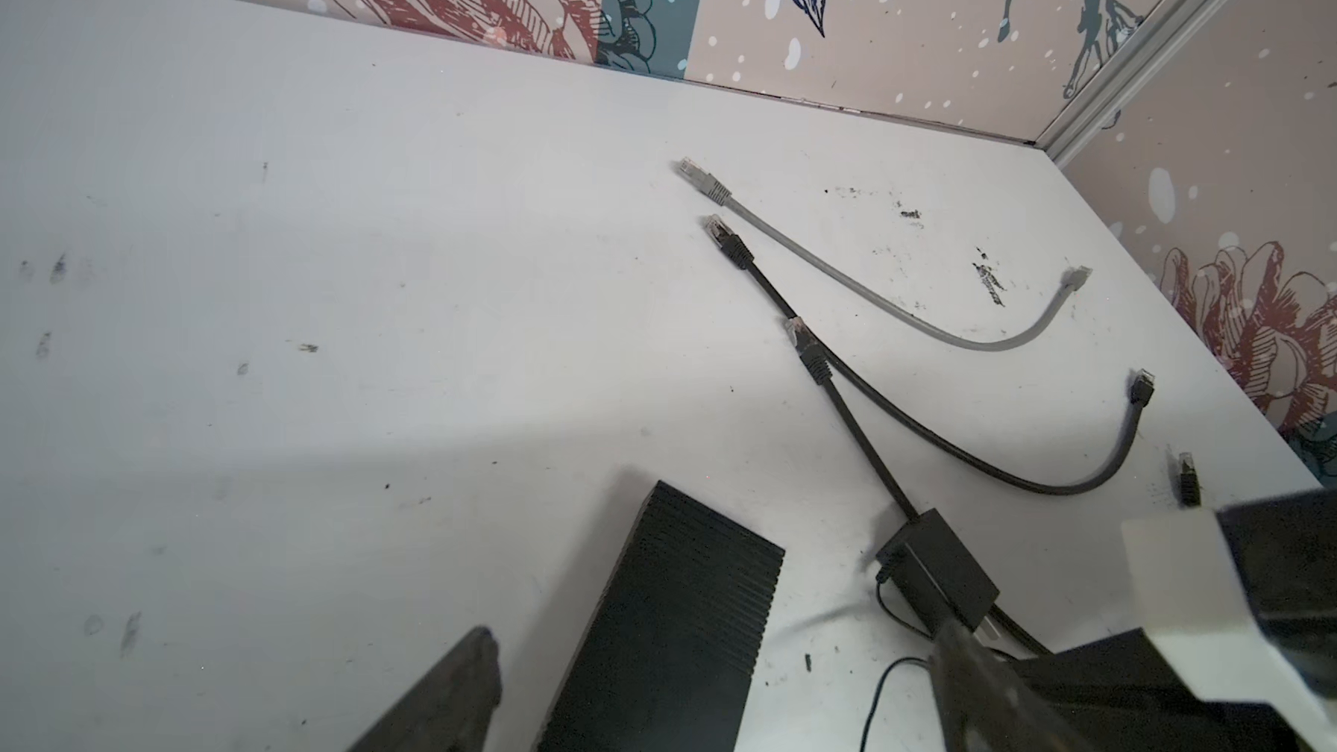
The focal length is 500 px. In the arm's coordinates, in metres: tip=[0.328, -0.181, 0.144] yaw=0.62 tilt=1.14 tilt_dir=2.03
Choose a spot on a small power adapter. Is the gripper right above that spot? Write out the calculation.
Small power adapter: pixel (947, 588)
Going straight down, the gripper lands at: (605, 702)
Gap right in the picture ~ 0.161 m
Gap up in the picture ~ 0.047 m
Picture right, in the arm's axes = (cos(yaw), sin(yaw)) = (cos(0.62), sin(0.62)) = (0.814, 0.581)
Picture up, in the arm's axes = (-sin(yaw), cos(yaw)) = (-0.581, 0.814)
Move = gap right * picture right + gap up * picture up = 0.161 * (0.814, 0.581) + 0.047 * (-0.581, 0.814) = (0.104, 0.132) m
Goal = tip + move = (0.328, -0.181) + (0.104, 0.132) = (0.432, -0.049) m
Length of the move = sqrt(0.104**2 + 0.132**2) = 0.168 m
Lined up (within 0.02 m)? 0.168 >= 0.02, so no
